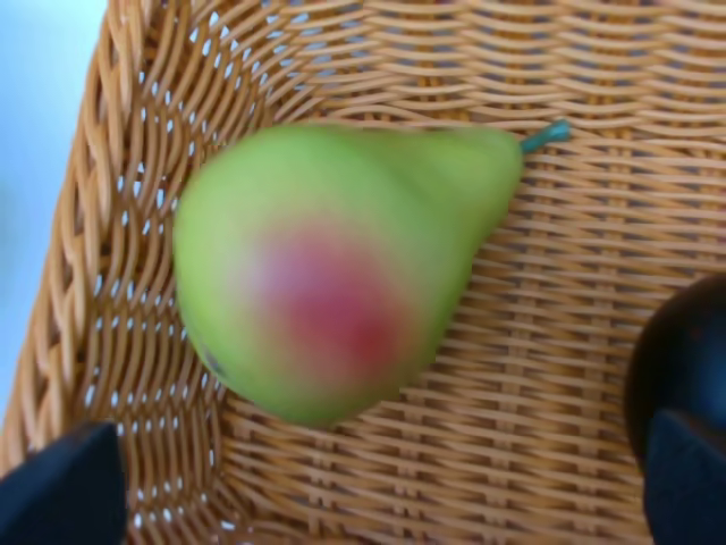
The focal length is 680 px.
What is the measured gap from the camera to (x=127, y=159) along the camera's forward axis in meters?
0.17

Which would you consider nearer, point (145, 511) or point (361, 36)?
point (145, 511)

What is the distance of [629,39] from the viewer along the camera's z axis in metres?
0.19

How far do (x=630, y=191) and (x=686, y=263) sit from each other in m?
0.03

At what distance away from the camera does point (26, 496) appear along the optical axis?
9.1cm

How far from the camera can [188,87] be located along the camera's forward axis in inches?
7.19

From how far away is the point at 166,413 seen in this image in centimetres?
18.2

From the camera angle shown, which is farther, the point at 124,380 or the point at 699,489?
the point at 124,380

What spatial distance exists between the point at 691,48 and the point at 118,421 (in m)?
0.18

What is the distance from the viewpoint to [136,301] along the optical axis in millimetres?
169

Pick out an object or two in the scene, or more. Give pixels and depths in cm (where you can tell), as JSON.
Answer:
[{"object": "dark mangosteen", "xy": [681, 346], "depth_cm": 15.1}, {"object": "orange basket", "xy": [545, 432], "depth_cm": 19.5}, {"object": "red-green mango", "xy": [330, 274]}]

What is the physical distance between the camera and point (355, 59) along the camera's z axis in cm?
20.4

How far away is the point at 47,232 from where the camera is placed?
0.797 ft

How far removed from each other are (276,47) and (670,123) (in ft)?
0.39

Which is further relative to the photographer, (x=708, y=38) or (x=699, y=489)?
(x=708, y=38)

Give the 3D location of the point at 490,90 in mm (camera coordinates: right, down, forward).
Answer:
(39, -56, 206)

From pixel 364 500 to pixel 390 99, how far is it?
0.12m

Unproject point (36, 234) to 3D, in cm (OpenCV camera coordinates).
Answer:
(-11.4, -1.5, 24.3)
